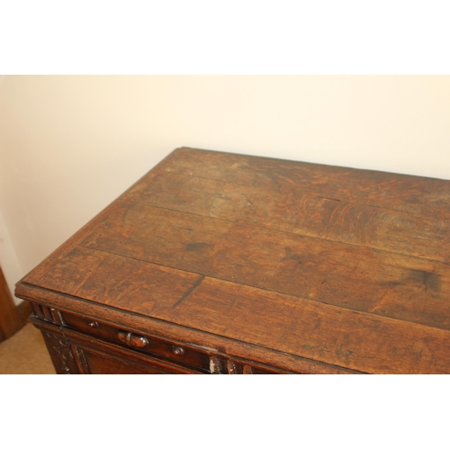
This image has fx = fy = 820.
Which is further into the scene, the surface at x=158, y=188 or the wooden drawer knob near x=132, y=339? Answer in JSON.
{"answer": "surface at x=158, y=188"}
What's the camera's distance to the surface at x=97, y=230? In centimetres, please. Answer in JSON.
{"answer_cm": 175.1}
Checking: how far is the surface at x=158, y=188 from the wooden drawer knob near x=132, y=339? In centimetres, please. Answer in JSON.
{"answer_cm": 46.8}
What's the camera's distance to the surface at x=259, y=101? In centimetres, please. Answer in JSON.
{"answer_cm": 197.4}
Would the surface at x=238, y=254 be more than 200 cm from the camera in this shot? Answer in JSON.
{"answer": false}
